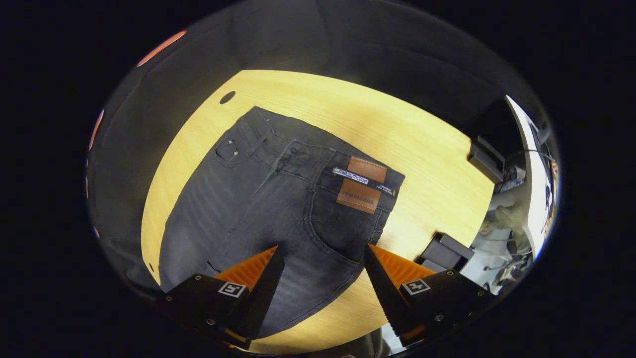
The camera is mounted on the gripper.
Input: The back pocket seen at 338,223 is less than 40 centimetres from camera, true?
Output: Yes.
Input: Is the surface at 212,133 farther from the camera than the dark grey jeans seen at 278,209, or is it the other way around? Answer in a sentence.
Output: It's the surface at 212,133.
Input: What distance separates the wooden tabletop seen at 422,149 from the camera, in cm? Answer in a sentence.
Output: I'd say 20.4 centimetres.
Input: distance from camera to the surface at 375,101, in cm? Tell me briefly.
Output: About 24.1 centimetres.
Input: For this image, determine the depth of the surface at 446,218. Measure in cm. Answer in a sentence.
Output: The surface at 446,218 sits about 16.5 centimetres away.
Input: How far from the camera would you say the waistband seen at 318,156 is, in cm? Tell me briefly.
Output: Around 20.3 centimetres.
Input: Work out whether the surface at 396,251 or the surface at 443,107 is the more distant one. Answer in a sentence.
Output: The surface at 443,107 lies farther out.
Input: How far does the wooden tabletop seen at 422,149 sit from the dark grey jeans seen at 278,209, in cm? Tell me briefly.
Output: Approximately 23.2 centimetres.
